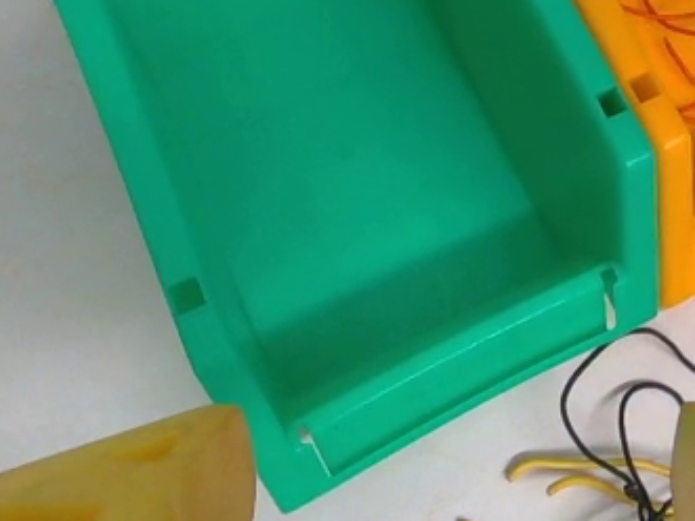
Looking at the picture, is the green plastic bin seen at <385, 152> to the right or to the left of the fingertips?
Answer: left
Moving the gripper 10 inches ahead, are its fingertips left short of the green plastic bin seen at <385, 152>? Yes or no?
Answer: no
